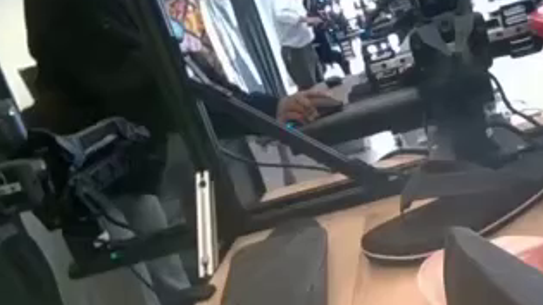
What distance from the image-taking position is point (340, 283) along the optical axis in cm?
57.9

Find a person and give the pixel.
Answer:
(85,9)

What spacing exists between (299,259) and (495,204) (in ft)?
1.825

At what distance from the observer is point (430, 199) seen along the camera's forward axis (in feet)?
2.197

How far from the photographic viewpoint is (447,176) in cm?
68.4

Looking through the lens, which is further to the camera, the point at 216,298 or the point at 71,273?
the point at 71,273

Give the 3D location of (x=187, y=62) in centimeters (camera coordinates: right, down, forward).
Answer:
(-11.2, -12.1, 78.0)

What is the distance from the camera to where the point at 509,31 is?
558mm

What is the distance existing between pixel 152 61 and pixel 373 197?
35.2 centimetres

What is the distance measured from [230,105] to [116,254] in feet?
1.026

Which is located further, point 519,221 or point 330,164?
point 330,164

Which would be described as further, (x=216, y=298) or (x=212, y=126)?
(x=212, y=126)

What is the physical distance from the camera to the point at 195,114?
789mm

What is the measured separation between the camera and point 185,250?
0.864m

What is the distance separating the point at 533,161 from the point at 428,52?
0.753 feet

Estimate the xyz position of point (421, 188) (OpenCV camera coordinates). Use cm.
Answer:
(18.9, 4.6, 68.9)

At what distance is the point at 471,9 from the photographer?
22.09 inches

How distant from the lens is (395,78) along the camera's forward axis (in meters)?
0.608
